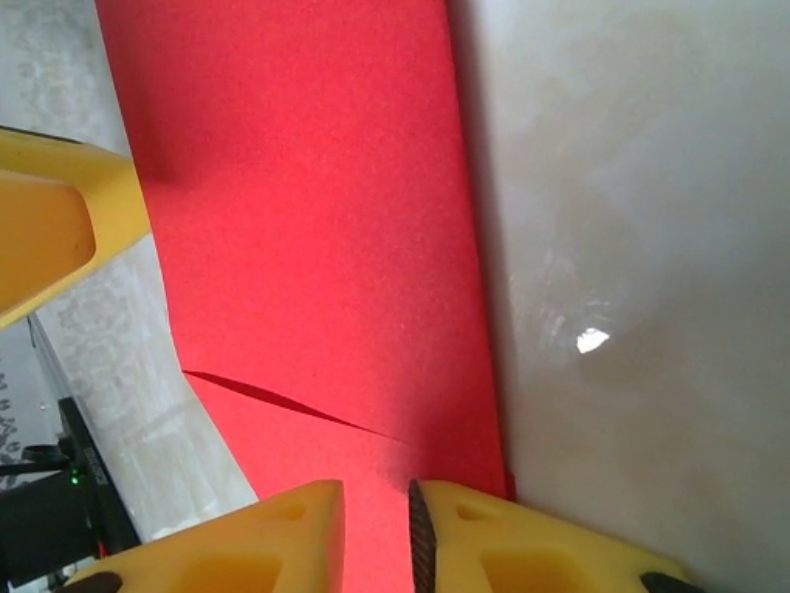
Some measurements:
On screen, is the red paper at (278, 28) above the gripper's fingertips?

yes

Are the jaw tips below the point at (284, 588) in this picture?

no

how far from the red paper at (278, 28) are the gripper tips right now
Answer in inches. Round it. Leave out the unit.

3

